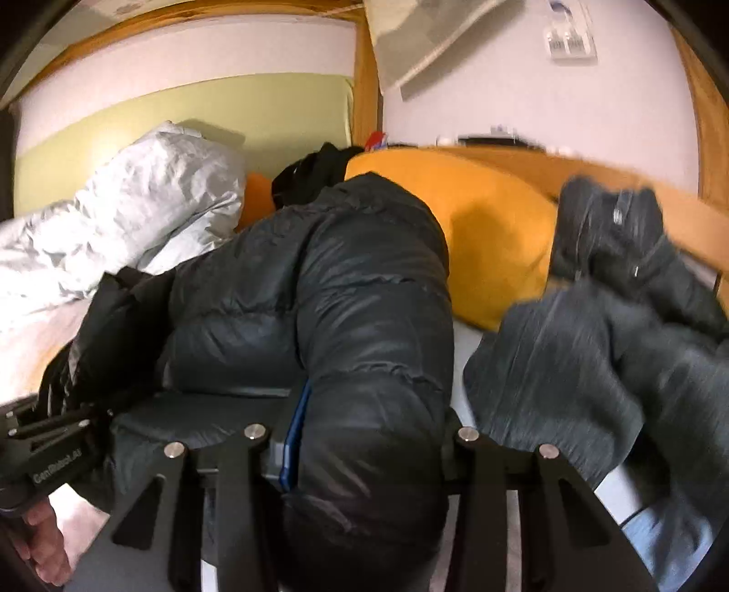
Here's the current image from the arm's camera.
Prompt: Ranking the spot at x=352, y=424 and the spot at x=452, y=88 by distance from the camera, which comes out farther?
Response: The spot at x=452, y=88.

Prompt: What distance is the spot at x=526, y=268 from the camera at? [millimeters]
Response: Approx. 248 millimeters.

Prompt: Along the viewing direction, how far away is the spot at x=577, y=221? [millimeters]
Response: Approx. 186 millimeters.

Prompt: Determine whether the spot at x=372, y=493 is positioned at a distance of less than 140 millimeters from the camera. Return a boolean.
Response: True

Prompt: What's the camera depth reading for the spot at x=419, y=540? [millimeters]
Response: Approx. 59 millimeters.

